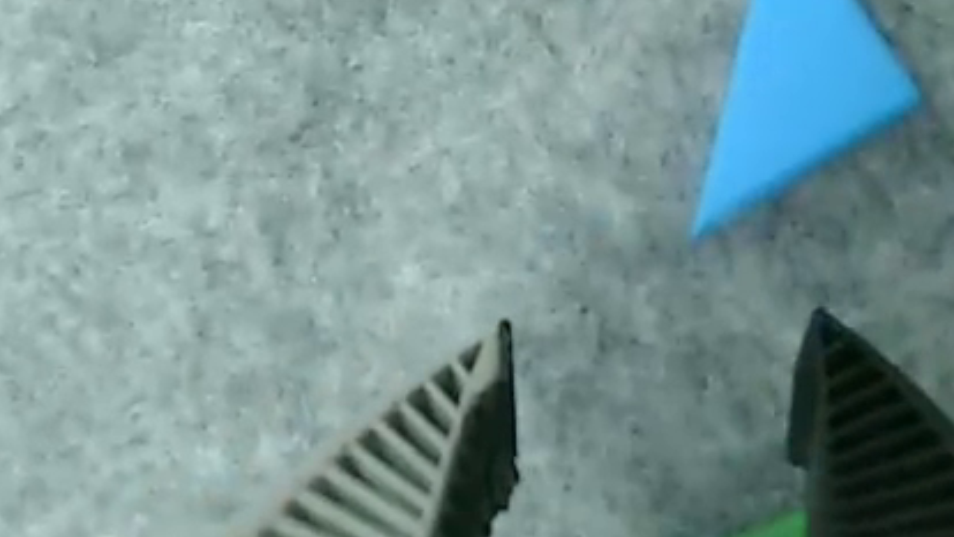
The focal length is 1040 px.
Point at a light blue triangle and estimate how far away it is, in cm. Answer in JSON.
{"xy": [800, 79], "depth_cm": 13.7}
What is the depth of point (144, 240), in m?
0.157
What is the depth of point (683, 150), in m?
0.145
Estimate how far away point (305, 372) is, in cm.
14.9
